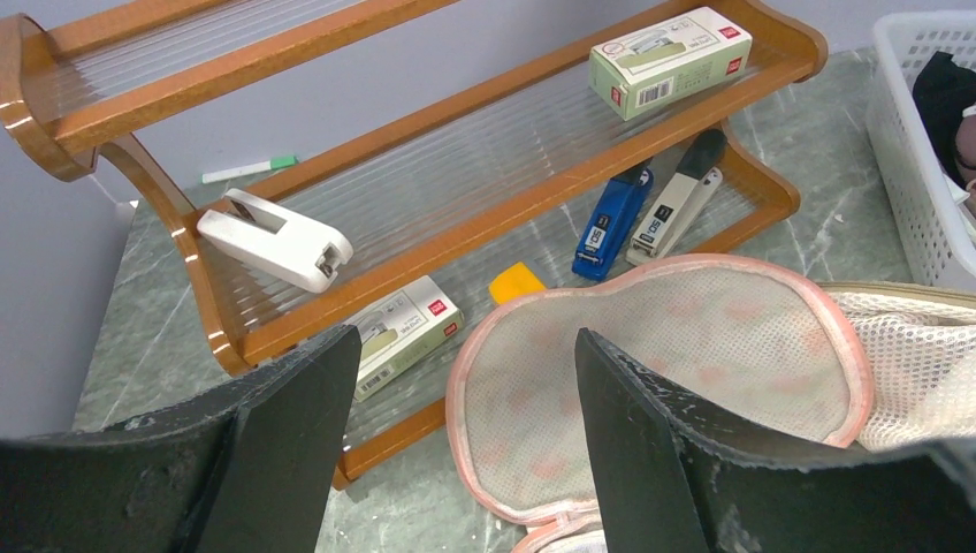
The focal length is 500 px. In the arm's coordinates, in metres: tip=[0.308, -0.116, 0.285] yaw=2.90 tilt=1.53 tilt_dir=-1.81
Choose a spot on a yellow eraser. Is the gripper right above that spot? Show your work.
Yellow eraser: at (517, 282)
Going straight down, the gripper lands at: (511, 518)
Gap right in the picture ≈ 0.011 m
Gap up in the picture ≈ 0.190 m
Picture right, in the arm's axes = (cos(yaw), sin(yaw)) = (cos(2.90), sin(2.90)) = (-0.971, 0.239)
Picture up, in the arm's axes = (-sin(yaw), cos(yaw)) = (-0.239, -0.971)
Move = gap right × picture right + gap up × picture up = 0.011 × (-0.971, 0.239) + 0.190 × (-0.239, -0.971) = (-0.056, -0.182) m
Goal = tip + move = (0.308, -0.116) + (-0.056, -0.182) = (0.252, -0.298) m
Distance to move = √((-0.056)² + (-0.182)²) = 0.190 m
Lined up (within 0.02 m)? 0.190 ≥ 0.02, so no
